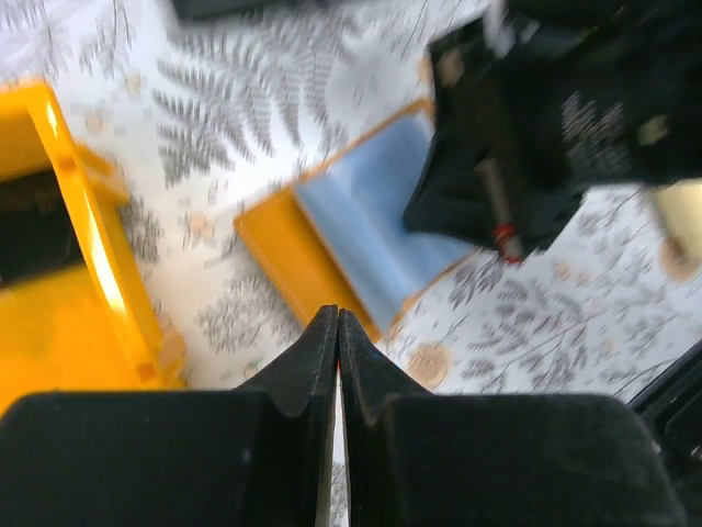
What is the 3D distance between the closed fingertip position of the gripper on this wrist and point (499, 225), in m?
0.086

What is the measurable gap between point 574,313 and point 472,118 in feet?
0.661

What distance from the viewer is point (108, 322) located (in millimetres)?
240

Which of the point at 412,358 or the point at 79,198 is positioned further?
the point at 412,358

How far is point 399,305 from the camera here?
27.1 cm

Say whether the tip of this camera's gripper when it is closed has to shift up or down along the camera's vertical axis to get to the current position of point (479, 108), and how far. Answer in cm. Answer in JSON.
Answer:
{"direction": "up", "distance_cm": 7.7}

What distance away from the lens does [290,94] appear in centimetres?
26.6

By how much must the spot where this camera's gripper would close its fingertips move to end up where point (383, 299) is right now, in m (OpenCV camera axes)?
(0.027, 0.002, 0.118)

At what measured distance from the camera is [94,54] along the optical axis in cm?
24.2

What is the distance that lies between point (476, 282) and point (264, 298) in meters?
0.141

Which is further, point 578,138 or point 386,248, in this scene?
point 386,248

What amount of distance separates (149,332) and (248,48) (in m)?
0.177

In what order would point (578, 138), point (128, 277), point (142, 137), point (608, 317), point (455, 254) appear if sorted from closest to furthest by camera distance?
point (578, 138)
point (128, 277)
point (142, 137)
point (455, 254)
point (608, 317)

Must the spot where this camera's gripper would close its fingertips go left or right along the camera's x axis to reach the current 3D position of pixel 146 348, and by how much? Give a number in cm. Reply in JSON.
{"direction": "left", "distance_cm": 7.8}

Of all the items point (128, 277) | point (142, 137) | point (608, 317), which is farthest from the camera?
point (608, 317)

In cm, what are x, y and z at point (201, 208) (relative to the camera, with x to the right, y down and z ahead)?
(-8.4, -3.5, 25.4)

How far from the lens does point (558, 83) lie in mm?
150

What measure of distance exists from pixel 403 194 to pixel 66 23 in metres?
0.217

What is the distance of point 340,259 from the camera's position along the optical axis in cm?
26.2

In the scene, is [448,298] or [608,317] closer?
[448,298]

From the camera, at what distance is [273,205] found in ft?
0.843

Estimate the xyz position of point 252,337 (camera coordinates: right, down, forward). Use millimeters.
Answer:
(-54, 42, 259)

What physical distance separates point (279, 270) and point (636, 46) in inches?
7.53

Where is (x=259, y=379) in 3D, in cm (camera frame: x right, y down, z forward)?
(-1.6, 2.2, 8.4)

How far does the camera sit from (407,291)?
27.0cm

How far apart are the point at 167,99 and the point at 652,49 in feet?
0.767

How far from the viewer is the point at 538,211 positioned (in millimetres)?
174
